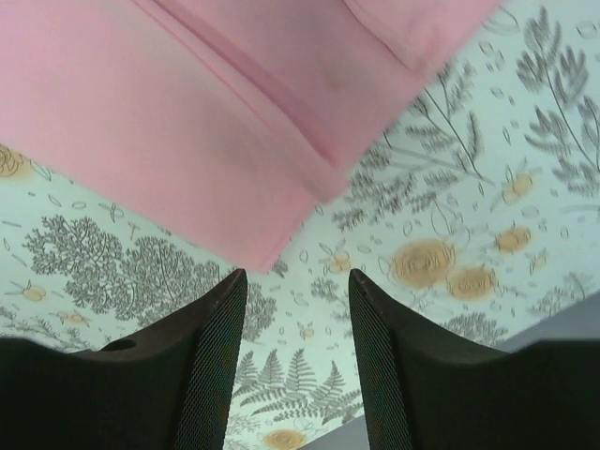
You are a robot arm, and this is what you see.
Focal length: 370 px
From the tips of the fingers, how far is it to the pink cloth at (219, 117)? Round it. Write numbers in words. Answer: Eight centimetres
